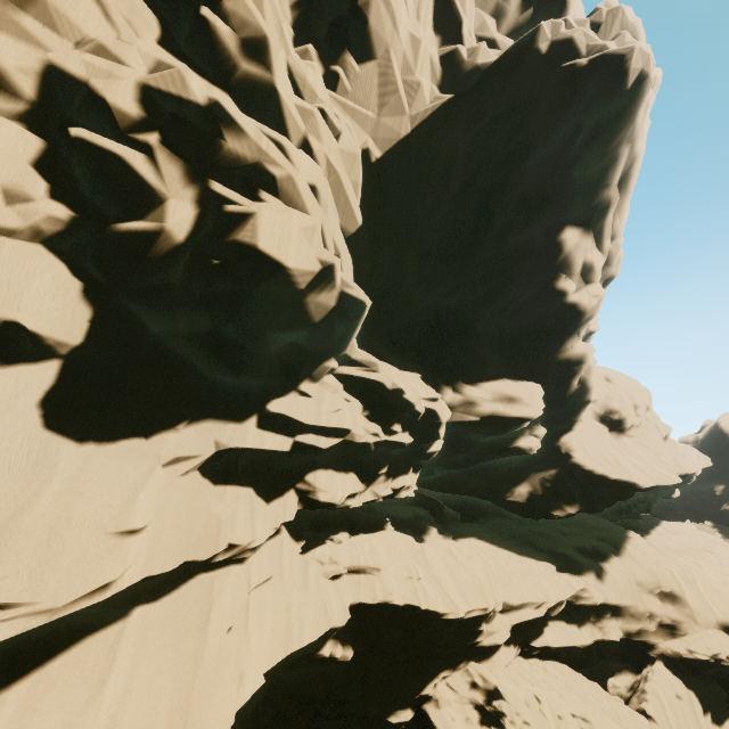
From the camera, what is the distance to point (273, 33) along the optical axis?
10914 mm

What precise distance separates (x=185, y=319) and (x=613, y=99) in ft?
81.0

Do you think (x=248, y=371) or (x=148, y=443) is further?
(x=248, y=371)

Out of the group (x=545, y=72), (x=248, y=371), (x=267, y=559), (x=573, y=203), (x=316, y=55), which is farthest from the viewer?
(x=573, y=203)

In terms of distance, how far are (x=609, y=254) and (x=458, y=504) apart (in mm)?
24974

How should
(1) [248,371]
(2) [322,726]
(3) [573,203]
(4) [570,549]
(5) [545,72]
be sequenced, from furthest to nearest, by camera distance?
(4) [570,549] → (3) [573,203] → (5) [545,72] → (2) [322,726] → (1) [248,371]

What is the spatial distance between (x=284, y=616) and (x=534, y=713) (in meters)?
12.3

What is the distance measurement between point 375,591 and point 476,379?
13586mm

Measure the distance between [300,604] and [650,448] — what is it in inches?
1160

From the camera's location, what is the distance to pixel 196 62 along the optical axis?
9.98 metres

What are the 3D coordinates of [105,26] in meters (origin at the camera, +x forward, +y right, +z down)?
(7.56, -5.37, -7.00)

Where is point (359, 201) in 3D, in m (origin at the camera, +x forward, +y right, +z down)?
(16.06, -0.23, -7.20)

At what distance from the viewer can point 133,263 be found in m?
7.87

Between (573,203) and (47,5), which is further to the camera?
(573,203)

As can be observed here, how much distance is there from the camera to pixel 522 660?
61.2ft

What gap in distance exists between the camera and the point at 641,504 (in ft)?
126

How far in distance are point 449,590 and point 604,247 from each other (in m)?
24.5

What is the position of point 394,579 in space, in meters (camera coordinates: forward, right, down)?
(14.85, 1.23, 8.75)

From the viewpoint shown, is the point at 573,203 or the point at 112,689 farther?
the point at 573,203

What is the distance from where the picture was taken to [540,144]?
66.1 ft

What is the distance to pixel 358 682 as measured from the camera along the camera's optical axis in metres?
15.1

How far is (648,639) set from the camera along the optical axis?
21.8 meters

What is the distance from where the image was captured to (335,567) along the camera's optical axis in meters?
14.5
